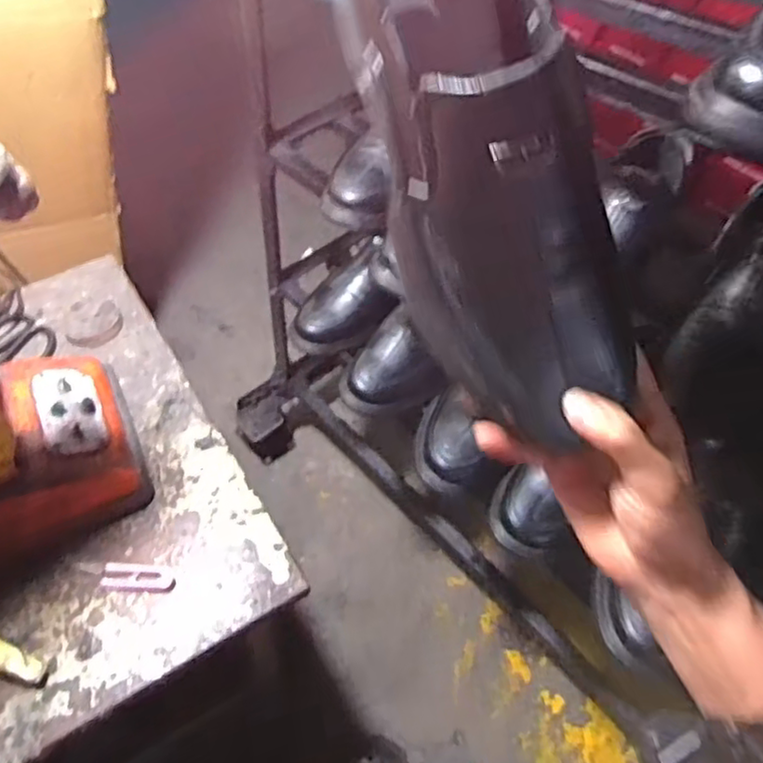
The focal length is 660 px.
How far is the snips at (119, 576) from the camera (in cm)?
63.2
